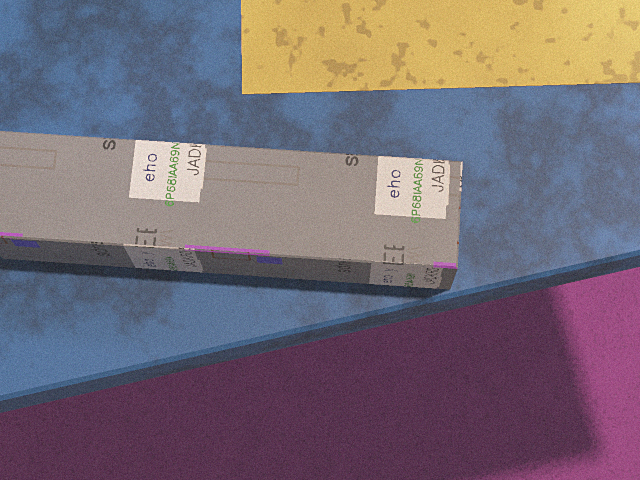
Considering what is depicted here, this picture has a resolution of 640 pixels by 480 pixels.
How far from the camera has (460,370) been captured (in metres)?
1.29

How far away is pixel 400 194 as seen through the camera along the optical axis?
55.9 centimetres

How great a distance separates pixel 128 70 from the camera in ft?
2.02

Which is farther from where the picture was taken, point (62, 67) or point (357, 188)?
point (62, 67)

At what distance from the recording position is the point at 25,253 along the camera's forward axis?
0.58 m

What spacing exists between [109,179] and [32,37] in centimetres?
10.2

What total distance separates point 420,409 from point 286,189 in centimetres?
75.1

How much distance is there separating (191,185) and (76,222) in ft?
0.17

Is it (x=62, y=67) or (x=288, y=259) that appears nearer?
(x=288, y=259)

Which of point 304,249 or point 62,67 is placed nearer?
point 304,249

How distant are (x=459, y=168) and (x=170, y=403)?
2.537 feet

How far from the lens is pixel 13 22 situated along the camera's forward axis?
24.54 inches

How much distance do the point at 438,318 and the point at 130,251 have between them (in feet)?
2.53

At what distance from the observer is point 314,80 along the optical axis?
2.012 feet

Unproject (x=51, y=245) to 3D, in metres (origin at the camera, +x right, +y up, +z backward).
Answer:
(-0.114, -0.002, -0.562)

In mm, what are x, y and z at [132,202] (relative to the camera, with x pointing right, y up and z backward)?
(-79, 16, -559)

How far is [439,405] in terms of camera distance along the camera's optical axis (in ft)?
4.20

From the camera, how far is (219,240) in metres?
0.55

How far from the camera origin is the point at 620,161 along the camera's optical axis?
0.60m

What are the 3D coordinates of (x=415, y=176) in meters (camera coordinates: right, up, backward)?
(0.040, 0.027, -0.561)

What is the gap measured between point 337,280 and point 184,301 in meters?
0.07
